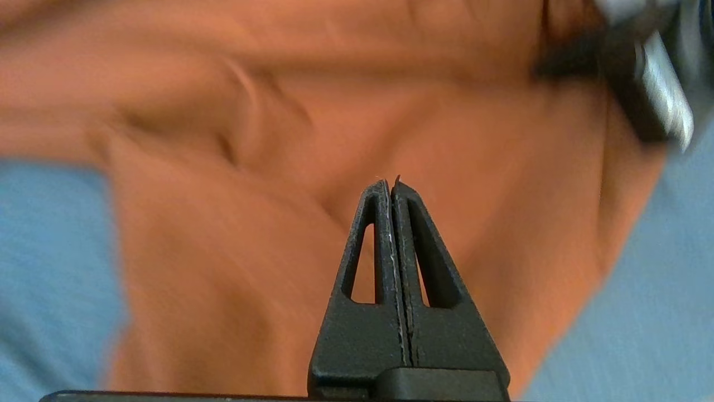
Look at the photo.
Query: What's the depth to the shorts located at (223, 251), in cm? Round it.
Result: Estimated at 19 cm.
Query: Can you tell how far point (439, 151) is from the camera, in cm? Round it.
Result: The depth is 22 cm.
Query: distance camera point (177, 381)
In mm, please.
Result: Somewhere near 180 mm.
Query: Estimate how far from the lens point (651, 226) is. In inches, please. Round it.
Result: Approximately 10 in.
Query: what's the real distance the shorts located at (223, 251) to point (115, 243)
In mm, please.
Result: 59 mm
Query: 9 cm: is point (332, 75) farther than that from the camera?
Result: Yep.
